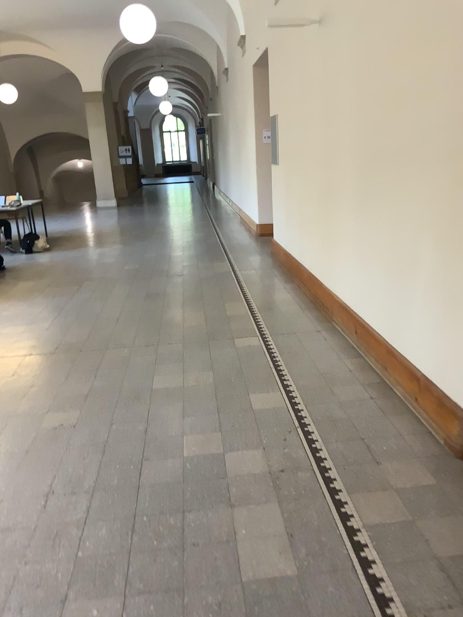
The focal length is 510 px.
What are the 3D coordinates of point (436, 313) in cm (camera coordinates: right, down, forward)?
(104, 6, 259)

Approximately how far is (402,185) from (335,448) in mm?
1473

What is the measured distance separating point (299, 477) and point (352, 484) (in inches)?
9.2

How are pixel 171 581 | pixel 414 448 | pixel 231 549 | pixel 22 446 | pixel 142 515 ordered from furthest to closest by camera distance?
pixel 22 446
pixel 414 448
pixel 142 515
pixel 231 549
pixel 171 581

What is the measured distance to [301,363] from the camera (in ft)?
11.6

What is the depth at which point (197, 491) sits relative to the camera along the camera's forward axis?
2.25m

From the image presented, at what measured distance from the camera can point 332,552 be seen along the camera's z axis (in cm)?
187

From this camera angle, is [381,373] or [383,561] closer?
[383,561]

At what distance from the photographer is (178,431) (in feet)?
8.98

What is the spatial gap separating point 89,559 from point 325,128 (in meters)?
3.62

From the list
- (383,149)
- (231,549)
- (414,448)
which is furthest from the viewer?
(383,149)

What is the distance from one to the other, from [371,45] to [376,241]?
46.4 inches

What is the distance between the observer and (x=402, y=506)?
208cm

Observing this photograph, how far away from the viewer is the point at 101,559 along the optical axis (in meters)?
1.89

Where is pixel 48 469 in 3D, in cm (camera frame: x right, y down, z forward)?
(-87, 80, 245)

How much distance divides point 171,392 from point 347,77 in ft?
8.22

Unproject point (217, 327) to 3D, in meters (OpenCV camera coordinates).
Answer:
(-0.11, 0.22, 4.29)

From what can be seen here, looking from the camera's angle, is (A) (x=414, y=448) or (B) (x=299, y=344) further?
(B) (x=299, y=344)

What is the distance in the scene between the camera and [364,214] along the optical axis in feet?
11.5

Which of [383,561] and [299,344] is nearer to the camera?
[383,561]

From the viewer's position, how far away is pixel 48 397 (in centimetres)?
319

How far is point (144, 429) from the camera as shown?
9.10 ft

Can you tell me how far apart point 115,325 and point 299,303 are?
1.70m
